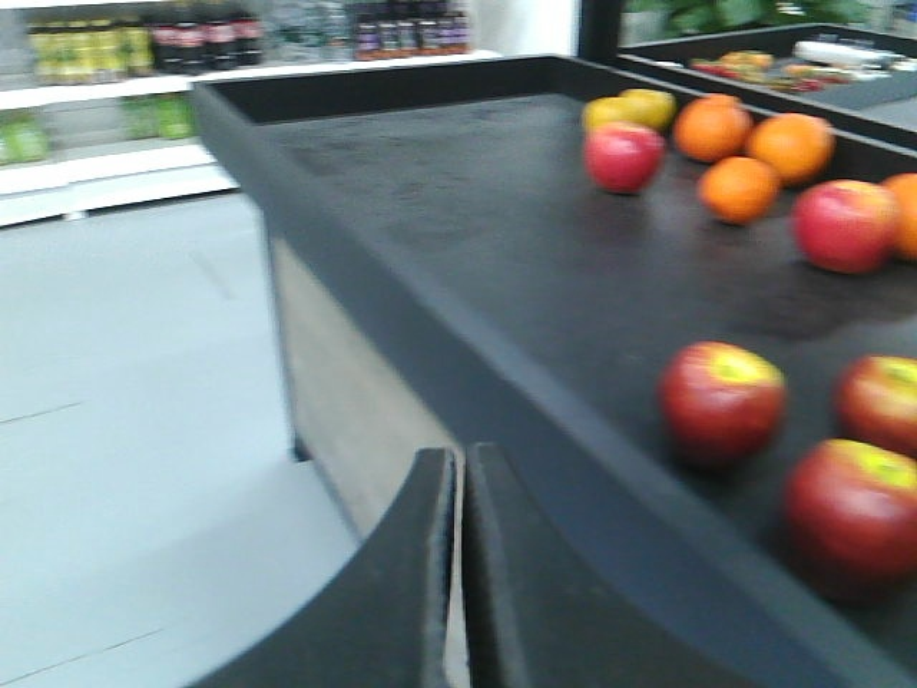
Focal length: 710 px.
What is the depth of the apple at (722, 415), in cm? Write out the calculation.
Physical size ≈ 8.3 cm
Opposite edges: (722, 343), (722, 467)
Size in pixels = 467 - 343 = 124 px
Depth = focal length · physical size / size in pixels = 710 · 8.3 / 124 = 47.5 cm
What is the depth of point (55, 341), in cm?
188.6
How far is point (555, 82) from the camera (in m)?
1.444
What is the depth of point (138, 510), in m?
1.372
